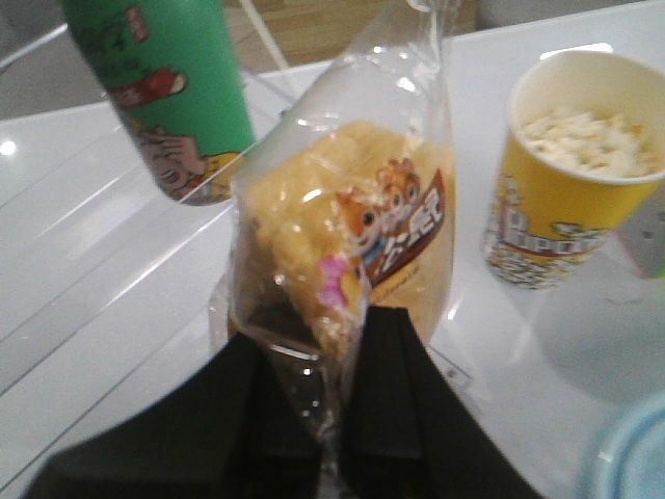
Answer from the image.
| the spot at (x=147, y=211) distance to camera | 55.2cm |
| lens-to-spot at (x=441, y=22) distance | 14.3cm |
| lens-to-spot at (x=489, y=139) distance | 56.7cm |
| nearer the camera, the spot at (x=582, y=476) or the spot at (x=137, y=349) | The spot at (x=582, y=476) |
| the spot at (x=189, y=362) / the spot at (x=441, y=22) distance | 38.7cm |
